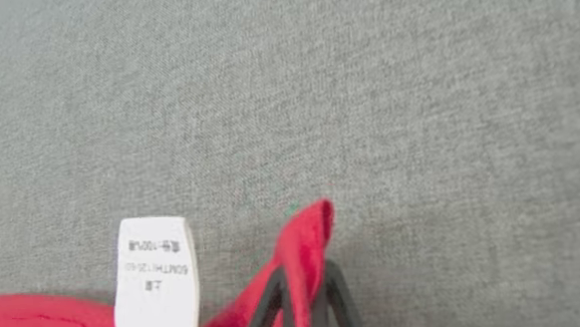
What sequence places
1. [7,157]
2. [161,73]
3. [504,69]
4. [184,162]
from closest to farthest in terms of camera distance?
[504,69], [184,162], [161,73], [7,157]

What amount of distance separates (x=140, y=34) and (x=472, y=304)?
0.166m

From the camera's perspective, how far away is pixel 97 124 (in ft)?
0.658

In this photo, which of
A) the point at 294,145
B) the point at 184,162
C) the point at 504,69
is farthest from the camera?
the point at 184,162

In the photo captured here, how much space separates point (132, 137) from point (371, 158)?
0.099 meters

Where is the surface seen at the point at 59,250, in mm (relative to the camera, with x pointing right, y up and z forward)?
(-89, -34, 187)

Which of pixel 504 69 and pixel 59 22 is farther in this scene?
pixel 59 22

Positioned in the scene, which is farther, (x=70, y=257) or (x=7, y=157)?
(x=7, y=157)

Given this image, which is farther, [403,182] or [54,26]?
[54,26]

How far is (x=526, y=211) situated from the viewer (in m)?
0.100

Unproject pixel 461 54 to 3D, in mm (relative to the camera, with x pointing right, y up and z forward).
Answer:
(41, 26, 122)

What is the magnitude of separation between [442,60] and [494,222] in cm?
4.4

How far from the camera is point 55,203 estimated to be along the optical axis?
0.199 m

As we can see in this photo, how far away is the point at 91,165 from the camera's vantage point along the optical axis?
0.193m

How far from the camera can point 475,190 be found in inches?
4.25

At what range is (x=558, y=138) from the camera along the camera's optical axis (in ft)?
0.334

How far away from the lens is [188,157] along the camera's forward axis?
0.163 meters

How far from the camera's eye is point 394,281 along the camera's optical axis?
111mm

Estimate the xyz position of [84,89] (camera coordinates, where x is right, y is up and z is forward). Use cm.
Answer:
(-8.8, 3.1, 21.7)

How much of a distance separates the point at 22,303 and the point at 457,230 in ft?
0.509

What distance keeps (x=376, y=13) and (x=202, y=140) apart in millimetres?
65

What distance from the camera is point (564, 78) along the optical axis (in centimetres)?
10.6

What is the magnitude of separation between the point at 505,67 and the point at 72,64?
0.623ft
